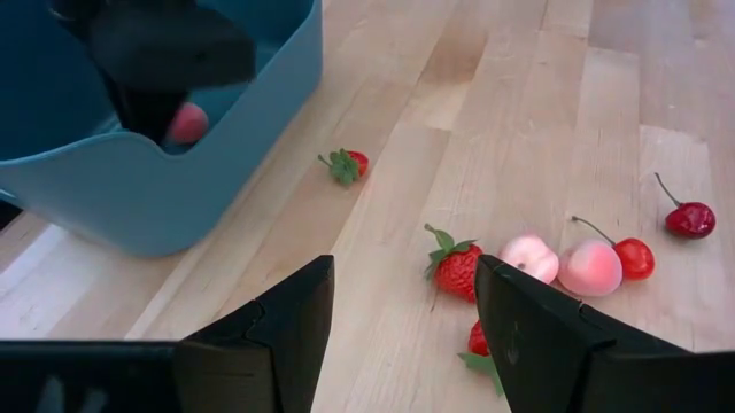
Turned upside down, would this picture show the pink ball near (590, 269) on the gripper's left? yes
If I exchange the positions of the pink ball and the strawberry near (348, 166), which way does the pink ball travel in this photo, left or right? left
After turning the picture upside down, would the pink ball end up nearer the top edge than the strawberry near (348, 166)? yes
